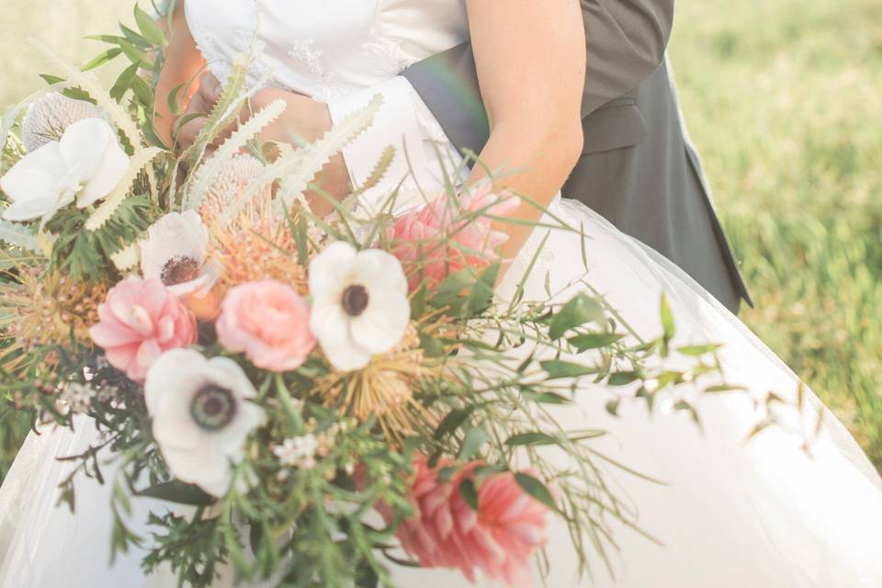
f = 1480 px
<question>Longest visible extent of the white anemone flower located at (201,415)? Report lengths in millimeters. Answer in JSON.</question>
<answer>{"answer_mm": 91}</answer>
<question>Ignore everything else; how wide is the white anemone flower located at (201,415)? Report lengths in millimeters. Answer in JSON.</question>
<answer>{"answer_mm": 64}</answer>
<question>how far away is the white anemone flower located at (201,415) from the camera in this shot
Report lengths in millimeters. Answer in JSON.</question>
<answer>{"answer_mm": 889}</answer>
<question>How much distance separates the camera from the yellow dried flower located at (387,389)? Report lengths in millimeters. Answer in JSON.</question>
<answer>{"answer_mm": 954}</answer>
